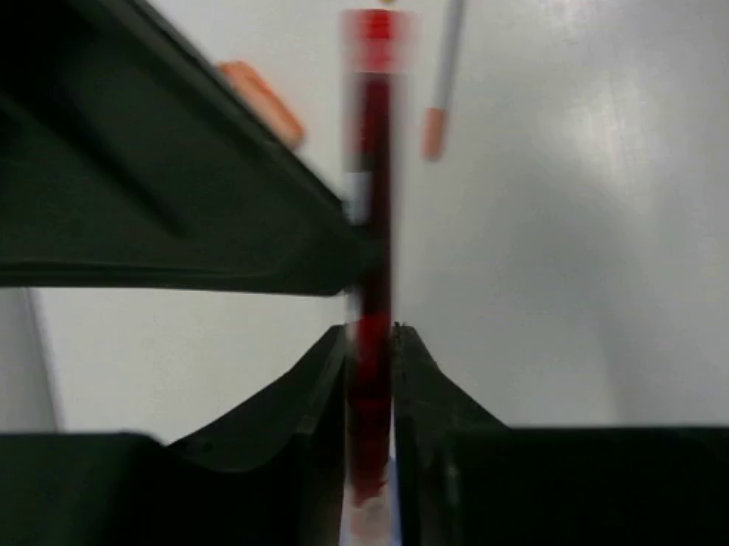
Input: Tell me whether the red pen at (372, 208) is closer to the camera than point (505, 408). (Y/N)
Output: Y
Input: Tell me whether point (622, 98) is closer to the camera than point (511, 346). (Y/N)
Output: Y
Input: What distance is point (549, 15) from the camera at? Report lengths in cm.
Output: 33.1 cm
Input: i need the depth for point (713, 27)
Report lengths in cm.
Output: 28.9 cm
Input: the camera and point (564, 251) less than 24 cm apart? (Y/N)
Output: N
